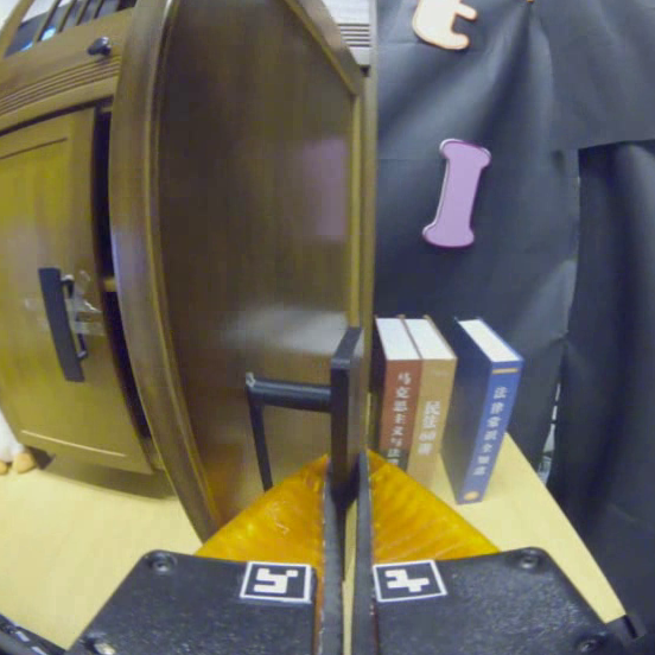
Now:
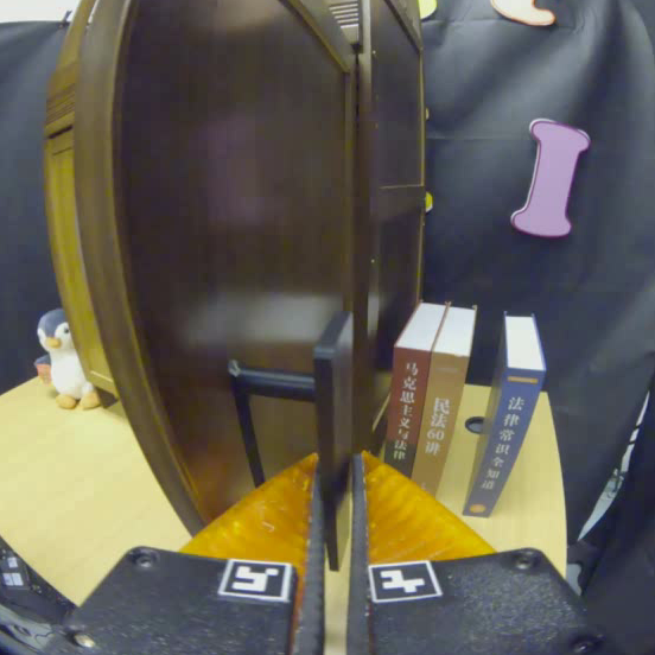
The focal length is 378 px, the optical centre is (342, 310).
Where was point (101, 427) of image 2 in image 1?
[46, 492]
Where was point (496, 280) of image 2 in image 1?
[407, 290]
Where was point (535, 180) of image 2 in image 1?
[443, 196]
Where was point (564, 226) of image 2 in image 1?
[468, 236]
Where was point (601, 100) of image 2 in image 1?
[502, 119]
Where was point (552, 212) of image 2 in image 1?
[458, 225]
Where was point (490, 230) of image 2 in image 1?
[402, 244]
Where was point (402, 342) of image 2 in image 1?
[390, 354]
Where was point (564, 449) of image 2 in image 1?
hidden
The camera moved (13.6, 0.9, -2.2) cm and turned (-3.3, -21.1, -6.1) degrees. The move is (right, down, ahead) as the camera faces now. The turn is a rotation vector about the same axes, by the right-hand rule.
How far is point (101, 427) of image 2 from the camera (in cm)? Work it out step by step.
In image 1: (46, 492)
Lens distortion: too large to triangulate
Depth by eye ≈ 60.7 cm
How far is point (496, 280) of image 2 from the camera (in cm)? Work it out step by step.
In image 1: (407, 290)
Lens distortion: too large to triangulate
Depth by eye ≈ 80.3 cm
